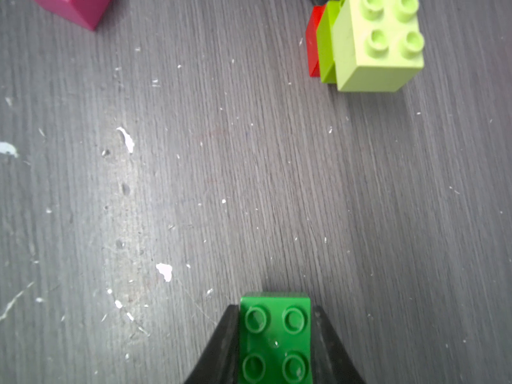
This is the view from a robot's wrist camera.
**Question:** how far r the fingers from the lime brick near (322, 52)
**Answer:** 13.1 cm

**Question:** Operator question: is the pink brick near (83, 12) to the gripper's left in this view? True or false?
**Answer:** true

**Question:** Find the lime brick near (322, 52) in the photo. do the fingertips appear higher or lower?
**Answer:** lower

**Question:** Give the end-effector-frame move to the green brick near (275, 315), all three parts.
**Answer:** left: 0.4 cm, then up: 0.3 cm, then back: 0.2 cm

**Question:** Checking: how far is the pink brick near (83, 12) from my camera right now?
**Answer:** 12.2 cm

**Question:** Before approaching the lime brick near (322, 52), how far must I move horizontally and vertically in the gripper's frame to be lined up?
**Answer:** right: 2.2 cm, then up: 10.0 cm

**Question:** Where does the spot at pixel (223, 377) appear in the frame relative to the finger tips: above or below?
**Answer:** below

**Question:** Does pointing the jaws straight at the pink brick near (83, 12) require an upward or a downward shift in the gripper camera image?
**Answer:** up

